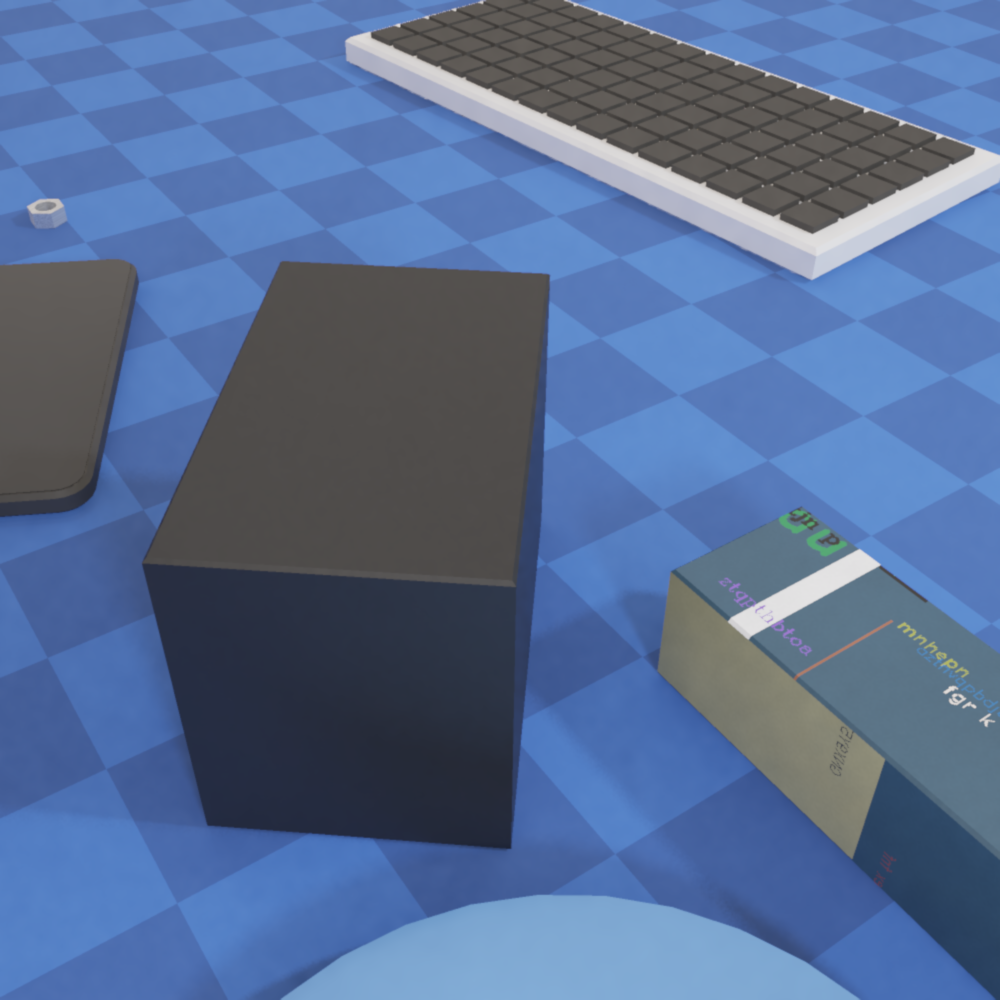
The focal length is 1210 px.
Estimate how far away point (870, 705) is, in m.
0.254
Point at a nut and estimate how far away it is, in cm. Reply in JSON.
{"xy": [47, 213], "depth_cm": 48.8}
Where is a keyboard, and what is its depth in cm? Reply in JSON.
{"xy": [683, 127], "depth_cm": 53.2}
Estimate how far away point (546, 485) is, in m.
0.367
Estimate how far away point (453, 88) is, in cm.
57.7
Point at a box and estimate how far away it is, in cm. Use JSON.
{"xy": [363, 556], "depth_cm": 22.2}
